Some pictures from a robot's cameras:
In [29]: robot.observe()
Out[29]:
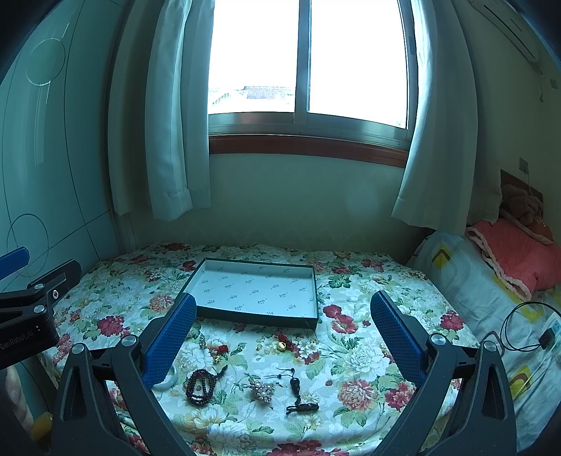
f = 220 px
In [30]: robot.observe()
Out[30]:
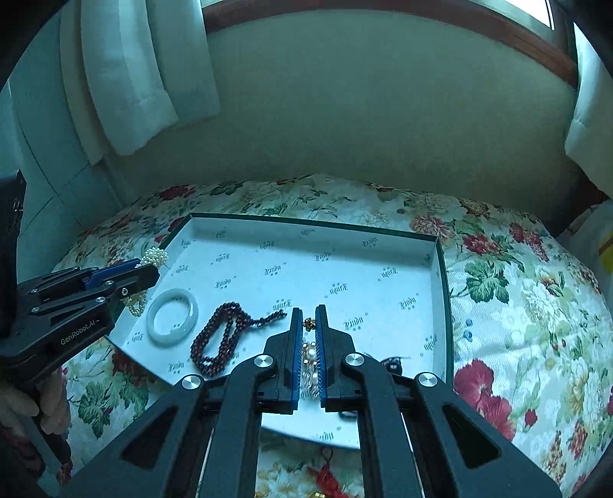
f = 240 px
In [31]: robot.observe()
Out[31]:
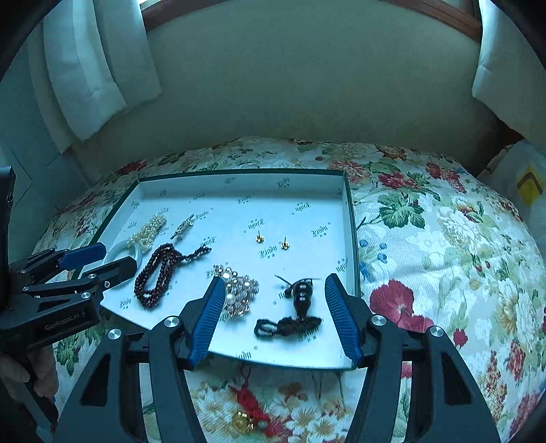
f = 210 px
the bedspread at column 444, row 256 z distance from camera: 7 in
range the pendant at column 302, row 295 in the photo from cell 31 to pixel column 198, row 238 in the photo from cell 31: 6 in
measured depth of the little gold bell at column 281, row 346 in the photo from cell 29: 15 in
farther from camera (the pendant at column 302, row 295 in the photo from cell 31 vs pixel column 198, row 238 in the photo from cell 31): pixel column 198, row 238 in the photo from cell 31
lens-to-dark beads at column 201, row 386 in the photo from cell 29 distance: 11 in
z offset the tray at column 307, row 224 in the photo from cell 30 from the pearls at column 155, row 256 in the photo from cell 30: 4 in
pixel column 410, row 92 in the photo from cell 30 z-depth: 13 in
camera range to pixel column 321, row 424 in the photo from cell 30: 6 in
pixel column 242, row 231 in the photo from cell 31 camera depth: 9 in
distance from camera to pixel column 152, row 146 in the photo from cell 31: 19 in
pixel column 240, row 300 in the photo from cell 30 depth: 9 in
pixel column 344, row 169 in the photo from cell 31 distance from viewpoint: 13 in
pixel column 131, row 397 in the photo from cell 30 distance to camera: 6 in
